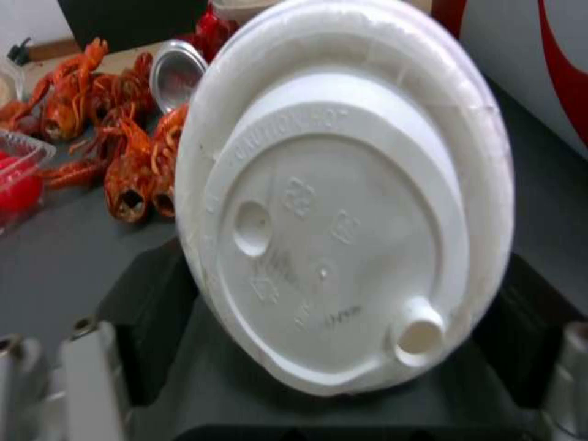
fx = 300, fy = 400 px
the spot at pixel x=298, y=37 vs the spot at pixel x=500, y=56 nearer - The spot at pixel x=298, y=37
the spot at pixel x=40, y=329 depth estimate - 150mm
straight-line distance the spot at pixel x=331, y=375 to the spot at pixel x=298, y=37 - 69mm
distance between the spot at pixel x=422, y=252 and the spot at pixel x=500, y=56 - 189mm
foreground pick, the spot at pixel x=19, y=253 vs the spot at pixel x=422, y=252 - The spot at pixel x=422, y=252
